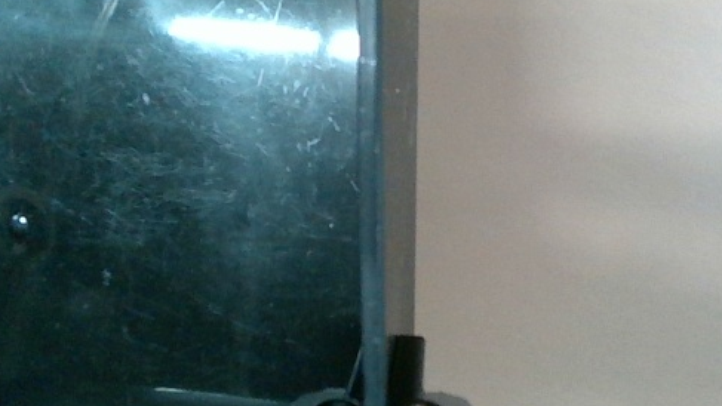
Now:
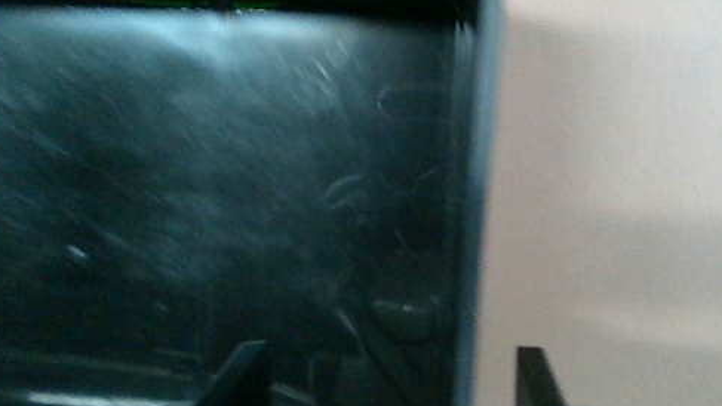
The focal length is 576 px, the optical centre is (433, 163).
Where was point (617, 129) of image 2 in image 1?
out of view
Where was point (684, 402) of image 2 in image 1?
out of view
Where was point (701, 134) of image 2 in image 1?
out of view
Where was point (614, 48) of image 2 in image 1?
out of view
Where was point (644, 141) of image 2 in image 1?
out of view
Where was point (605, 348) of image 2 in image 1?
out of view
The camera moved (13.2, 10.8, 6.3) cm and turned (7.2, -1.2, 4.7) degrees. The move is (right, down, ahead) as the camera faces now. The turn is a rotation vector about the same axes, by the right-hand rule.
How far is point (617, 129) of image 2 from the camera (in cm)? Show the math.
In image 1: out of view, so can't triangulate
Depth by eye ≈ 21.5 cm
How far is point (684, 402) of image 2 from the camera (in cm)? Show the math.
In image 1: out of view, so can't triangulate
Depth by eye ≈ 22.1 cm
